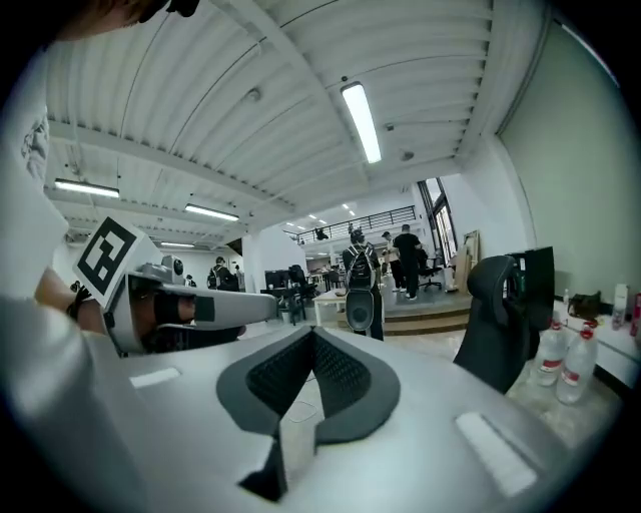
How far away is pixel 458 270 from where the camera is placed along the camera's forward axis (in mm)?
2794

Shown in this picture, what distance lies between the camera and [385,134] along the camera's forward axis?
175.6 cm

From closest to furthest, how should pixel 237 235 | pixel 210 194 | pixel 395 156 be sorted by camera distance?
1. pixel 395 156
2. pixel 210 194
3. pixel 237 235

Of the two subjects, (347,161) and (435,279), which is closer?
(347,161)

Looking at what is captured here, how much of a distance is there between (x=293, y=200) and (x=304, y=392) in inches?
144.84

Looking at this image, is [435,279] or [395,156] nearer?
[395,156]

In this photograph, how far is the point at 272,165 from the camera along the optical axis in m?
2.29

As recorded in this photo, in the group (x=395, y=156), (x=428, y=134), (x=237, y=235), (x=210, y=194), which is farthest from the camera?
(x=237, y=235)

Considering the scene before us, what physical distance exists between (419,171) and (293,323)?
4.34 meters

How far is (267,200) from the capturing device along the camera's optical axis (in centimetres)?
304.3

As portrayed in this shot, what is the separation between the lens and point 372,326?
5.600ft

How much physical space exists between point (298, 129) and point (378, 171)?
1.83m

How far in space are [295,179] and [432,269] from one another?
3896mm

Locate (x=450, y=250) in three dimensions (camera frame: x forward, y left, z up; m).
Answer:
(4.225, -4.588, 0.107)

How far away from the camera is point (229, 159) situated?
1934 millimetres

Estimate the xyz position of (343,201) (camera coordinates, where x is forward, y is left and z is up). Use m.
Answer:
(3.416, -0.610, 1.227)

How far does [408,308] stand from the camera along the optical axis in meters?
2.56

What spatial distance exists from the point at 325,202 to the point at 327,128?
6.144ft

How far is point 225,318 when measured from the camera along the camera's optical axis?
10.5 cm

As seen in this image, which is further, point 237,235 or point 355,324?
point 237,235

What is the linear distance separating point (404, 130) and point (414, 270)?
2.52 meters

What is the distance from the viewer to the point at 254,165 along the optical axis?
219.9 centimetres

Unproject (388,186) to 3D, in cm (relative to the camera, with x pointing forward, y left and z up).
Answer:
(283.5, -148.2, 140.3)
